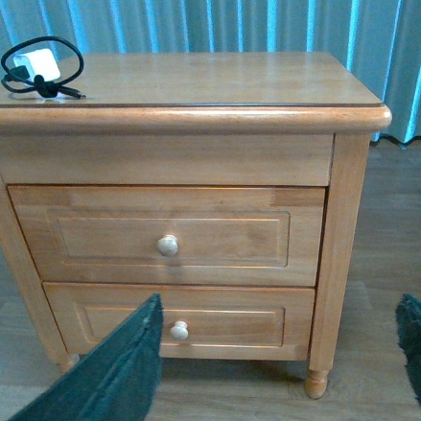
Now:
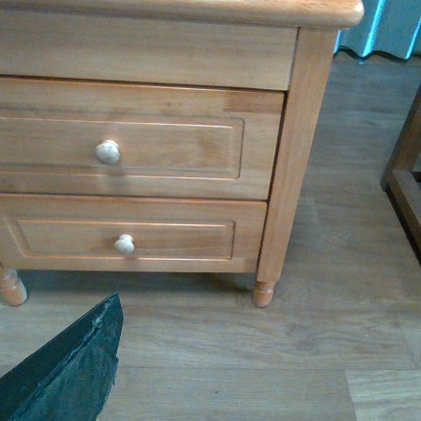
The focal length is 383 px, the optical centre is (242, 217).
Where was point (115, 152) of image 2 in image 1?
[174, 245]
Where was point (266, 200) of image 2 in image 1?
[313, 287]
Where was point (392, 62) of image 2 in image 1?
out of view
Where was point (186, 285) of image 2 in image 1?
[238, 373]
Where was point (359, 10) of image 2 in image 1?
[387, 116]
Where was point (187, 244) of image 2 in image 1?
[238, 330]
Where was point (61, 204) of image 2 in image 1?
[125, 293]
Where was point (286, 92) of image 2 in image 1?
[327, 187]
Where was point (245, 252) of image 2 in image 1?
[296, 339]
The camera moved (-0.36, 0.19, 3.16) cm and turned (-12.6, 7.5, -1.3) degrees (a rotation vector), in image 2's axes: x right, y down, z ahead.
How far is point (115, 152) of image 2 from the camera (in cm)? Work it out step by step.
Match in image 1: (174, 245)
Lens distortion: small
With the camera's turn undone = (174, 245) rotated by (12.6, -7.5, 1.3) degrees = (120, 158)
Shift in y = 158 - 152 = 6 px, too small to triangulate
Estimated depth ~ 40.8 cm
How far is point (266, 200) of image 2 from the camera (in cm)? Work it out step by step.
Match in image 1: (313, 287)
Lens distortion: small
With the camera's turn undone = (313, 287) rotated by (12.6, -7.5, 1.3) degrees = (261, 202)
Shift in x = 261 - 266 = -5 px, too small to triangulate
Estimated depth ~ 49.2 cm
